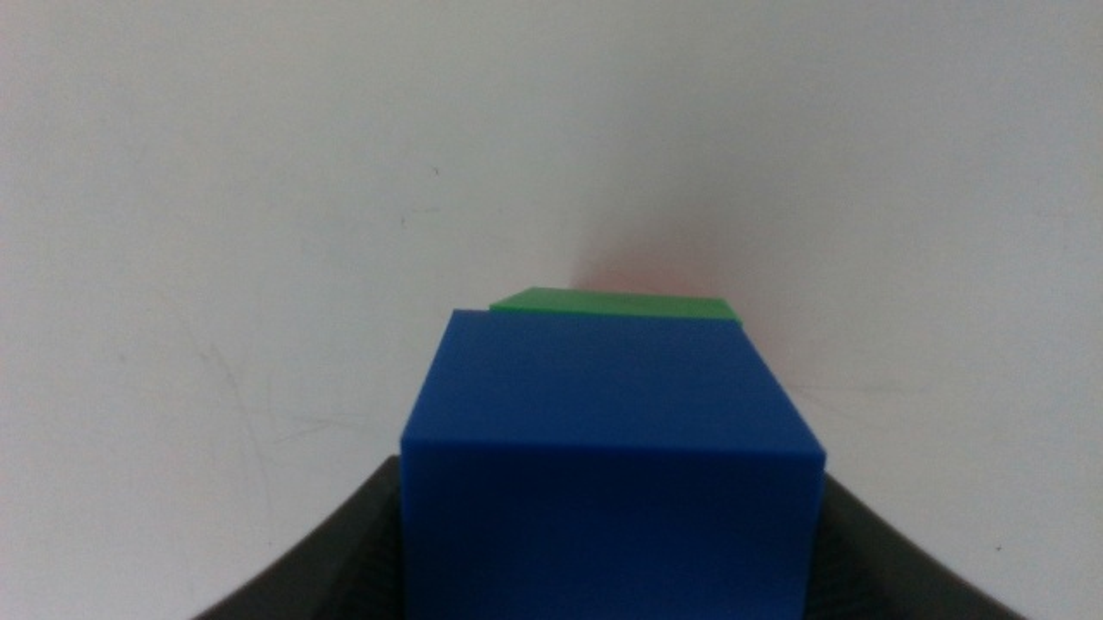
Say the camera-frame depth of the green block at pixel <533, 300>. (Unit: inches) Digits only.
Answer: 8.9
